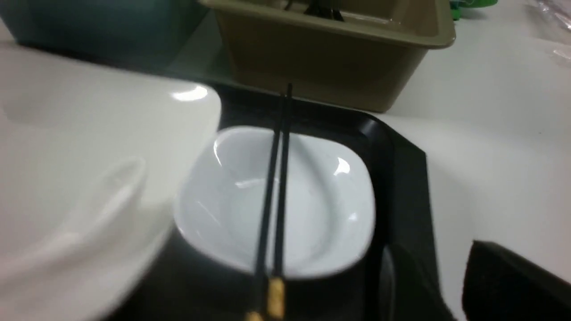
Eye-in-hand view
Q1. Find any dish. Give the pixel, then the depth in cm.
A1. [321, 201], 28.2 cm

